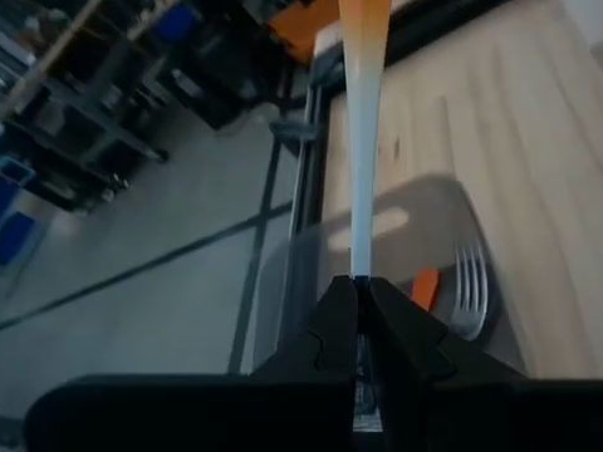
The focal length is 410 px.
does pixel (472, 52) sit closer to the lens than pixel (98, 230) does yes
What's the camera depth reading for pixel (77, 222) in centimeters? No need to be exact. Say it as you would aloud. three hundred ninety-nine centimetres
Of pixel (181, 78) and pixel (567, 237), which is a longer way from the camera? pixel (181, 78)
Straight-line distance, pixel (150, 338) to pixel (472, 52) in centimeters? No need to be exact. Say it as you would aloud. two hundred twelve centimetres
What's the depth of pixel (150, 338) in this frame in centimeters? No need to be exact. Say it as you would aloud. two hundred thirteen centimetres
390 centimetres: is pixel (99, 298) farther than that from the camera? no
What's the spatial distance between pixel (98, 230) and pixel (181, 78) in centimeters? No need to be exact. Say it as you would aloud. one hundred fifty-eight centimetres
